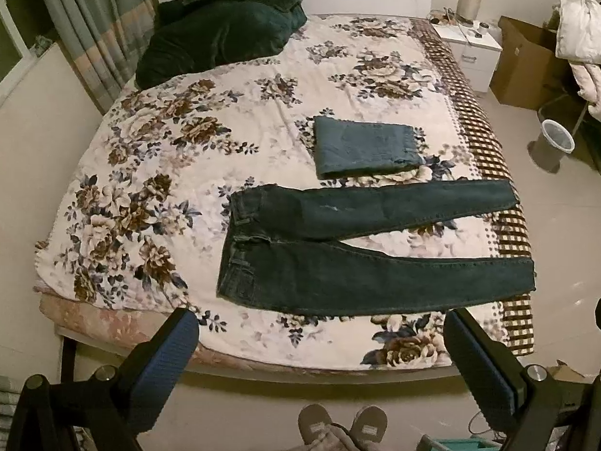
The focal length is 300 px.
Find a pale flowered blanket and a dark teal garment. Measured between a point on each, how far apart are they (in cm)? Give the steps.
Pale flowered blanket: at (137, 237), depth ≈ 78.5 cm
Dark teal garment: at (348, 148), depth ≈ 84.2 cm
Offset across the image ≈ 69.9 cm
Depth offset = 84.2 - 78.5 = 5.7 cm
Total distance = √(offset across the image² + depth offset²) = √(69.9² + 5.7²) = 70.1 cm
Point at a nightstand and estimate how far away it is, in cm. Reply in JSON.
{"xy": [477, 54], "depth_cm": 143.0}
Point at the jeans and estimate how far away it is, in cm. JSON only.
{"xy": [284, 260], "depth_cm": 73.7}
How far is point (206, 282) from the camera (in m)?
0.73
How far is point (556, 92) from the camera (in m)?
1.46
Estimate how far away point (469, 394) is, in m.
0.92
